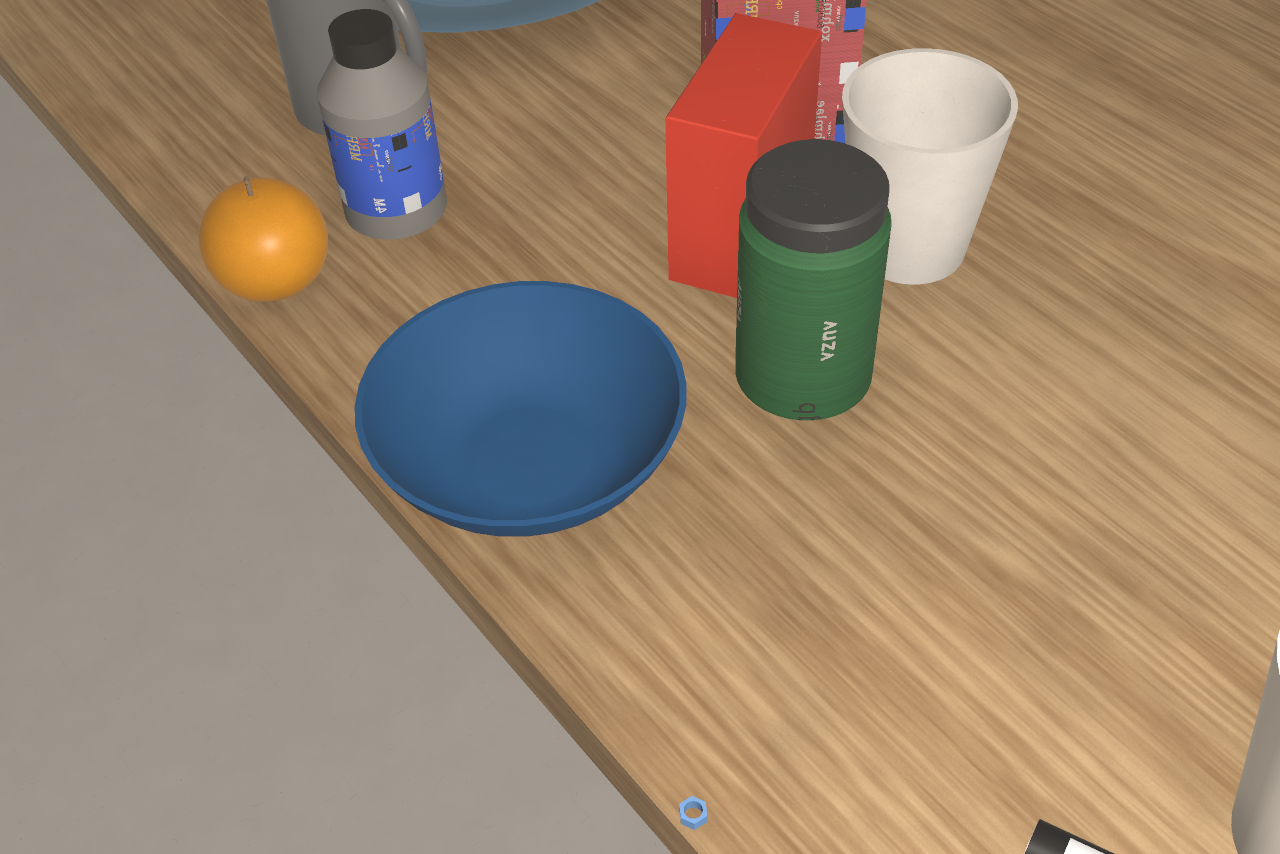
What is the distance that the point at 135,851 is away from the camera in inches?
54.47

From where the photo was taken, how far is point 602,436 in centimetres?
66.2

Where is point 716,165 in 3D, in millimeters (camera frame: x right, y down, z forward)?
(34, -117, 667)

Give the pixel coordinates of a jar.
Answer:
(810,278)

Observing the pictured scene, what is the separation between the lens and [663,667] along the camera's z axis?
587 mm

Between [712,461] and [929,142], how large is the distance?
8.05 inches

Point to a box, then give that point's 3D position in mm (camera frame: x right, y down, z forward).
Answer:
[728,135], at (39, -127, 652)

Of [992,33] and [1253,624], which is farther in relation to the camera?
[992,33]

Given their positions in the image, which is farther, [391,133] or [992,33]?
[992,33]

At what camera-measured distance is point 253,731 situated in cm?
146.4

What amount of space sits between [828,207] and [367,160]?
24.9 centimetres

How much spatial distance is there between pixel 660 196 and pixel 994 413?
0.21m

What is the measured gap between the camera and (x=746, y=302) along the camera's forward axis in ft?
2.07

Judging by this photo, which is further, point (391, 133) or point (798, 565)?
point (391, 133)

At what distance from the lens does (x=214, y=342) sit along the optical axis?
1.82m

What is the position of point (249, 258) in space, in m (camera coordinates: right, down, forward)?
(-0.181, -0.078, 0.692)

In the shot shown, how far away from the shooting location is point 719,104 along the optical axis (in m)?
0.66

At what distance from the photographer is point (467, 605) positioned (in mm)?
630

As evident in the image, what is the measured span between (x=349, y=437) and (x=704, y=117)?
0.21 m
